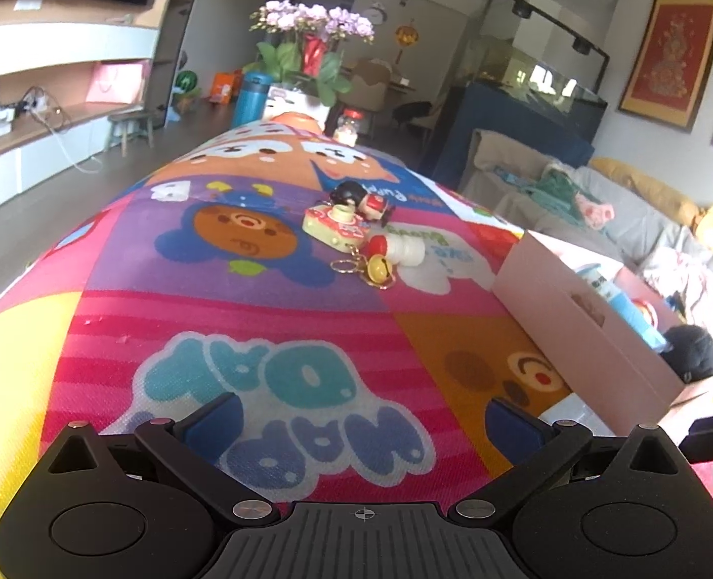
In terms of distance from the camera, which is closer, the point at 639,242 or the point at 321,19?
the point at 321,19

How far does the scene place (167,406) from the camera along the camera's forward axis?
0.447ft

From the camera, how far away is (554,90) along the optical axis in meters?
2.117

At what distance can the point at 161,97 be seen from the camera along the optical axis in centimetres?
220.1

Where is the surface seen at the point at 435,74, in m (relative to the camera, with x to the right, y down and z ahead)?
(0.964, -2.694, 4.101)

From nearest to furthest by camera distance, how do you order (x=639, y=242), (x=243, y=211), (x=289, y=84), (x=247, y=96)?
(x=243, y=211), (x=247, y=96), (x=289, y=84), (x=639, y=242)

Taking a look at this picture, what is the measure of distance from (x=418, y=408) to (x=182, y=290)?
0.481 feet

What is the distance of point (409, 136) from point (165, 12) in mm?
2679

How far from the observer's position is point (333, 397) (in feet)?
0.591

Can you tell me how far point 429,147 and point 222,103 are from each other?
226.1 centimetres

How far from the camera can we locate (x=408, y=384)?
0.205 metres

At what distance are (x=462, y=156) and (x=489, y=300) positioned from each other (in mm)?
2027

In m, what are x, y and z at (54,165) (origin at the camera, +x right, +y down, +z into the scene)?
(-1.438, -0.613, 1.308)

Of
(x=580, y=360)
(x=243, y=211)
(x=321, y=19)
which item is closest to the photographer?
(x=580, y=360)

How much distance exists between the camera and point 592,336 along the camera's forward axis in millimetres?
233

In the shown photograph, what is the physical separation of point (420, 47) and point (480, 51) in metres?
2.708

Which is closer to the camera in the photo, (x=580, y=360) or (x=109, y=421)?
(x=109, y=421)

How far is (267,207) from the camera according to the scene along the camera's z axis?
0.333 m

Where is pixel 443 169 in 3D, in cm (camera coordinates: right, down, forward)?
(52.2, -73.3, 218.8)

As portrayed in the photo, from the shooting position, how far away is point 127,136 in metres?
1.841

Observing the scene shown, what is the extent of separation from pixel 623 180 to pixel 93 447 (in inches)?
86.04

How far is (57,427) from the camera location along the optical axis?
0.336 feet

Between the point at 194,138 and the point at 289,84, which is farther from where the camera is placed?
the point at 194,138
